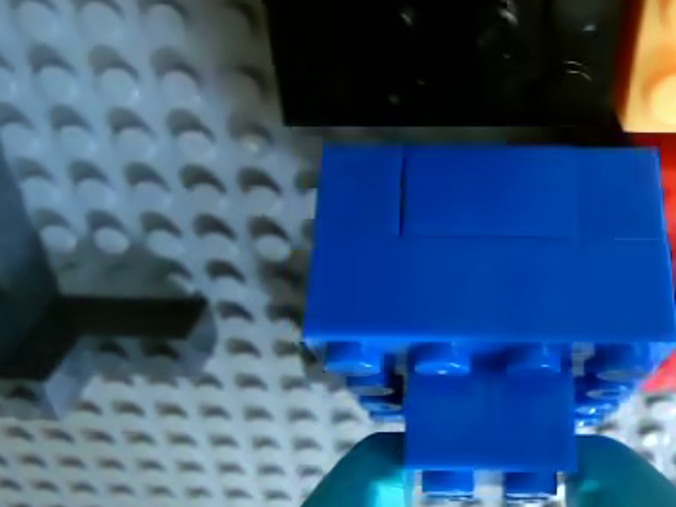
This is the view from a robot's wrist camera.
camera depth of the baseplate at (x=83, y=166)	0.102m
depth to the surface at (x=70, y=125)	0.098m
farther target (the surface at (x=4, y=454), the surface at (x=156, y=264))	the surface at (x=4, y=454)
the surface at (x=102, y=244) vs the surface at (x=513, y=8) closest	the surface at (x=513, y=8)
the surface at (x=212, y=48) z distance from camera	0.090m
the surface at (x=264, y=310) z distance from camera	0.112m
